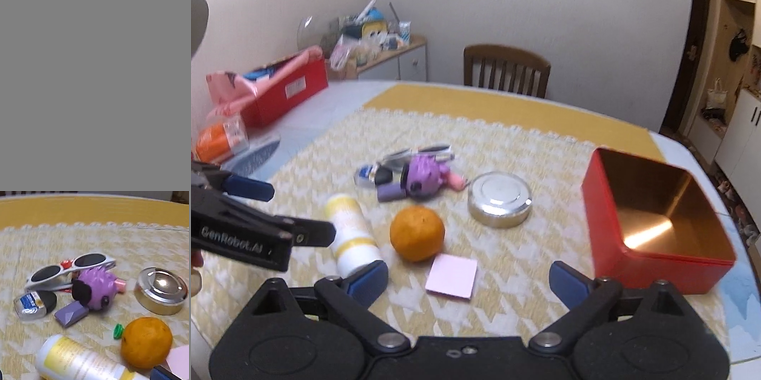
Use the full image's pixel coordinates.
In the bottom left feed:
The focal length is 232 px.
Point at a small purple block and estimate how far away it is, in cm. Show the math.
Pixel: (71, 314)
Endpoints: (58, 322), (83, 306)
Apparent span = √((83 - 58)² + (322 - 306)²) = 30 px
True span ≈ 3.5 cm
Depth = focal length × true span / apparent span = 232 × 3.5 / 30 = 27.1 cm
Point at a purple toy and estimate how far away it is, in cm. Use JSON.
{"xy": [94, 290], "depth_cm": 26.1}
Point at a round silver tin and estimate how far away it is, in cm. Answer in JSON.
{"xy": [161, 294], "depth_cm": 28.2}
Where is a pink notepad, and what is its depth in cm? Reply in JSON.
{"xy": [185, 363], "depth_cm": 23.0}
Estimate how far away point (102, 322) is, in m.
0.276
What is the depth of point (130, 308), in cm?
29.6
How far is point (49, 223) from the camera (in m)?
0.436
